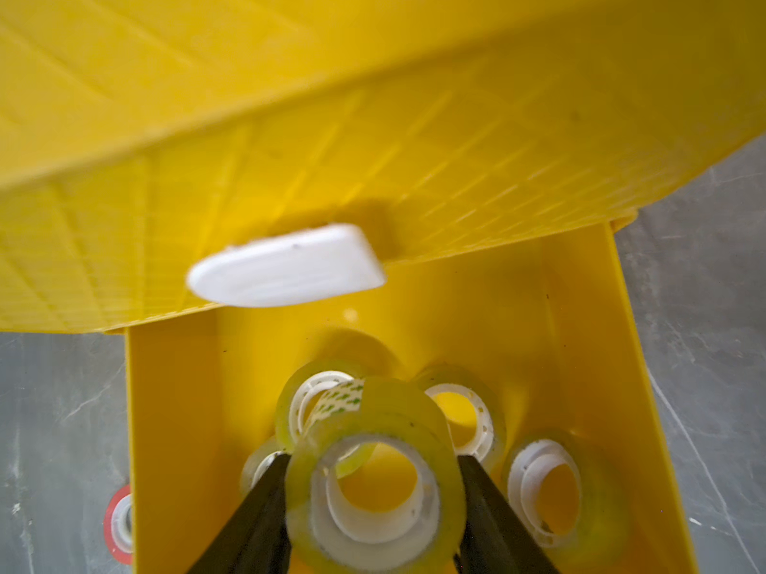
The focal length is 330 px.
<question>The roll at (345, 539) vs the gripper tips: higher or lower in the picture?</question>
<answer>lower</answer>
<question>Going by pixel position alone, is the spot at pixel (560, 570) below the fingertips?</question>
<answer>yes</answer>
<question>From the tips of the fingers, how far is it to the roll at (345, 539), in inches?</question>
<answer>0.7 in</answer>
